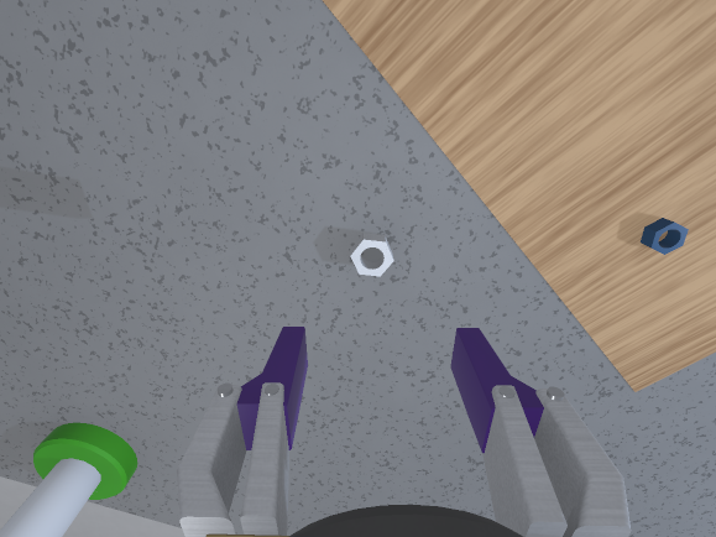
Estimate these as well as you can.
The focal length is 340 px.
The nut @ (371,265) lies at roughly 240 mm from the camera.
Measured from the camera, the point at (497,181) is 221 mm away.
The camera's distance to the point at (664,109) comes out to 203 mm.
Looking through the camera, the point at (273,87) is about 200 mm away.
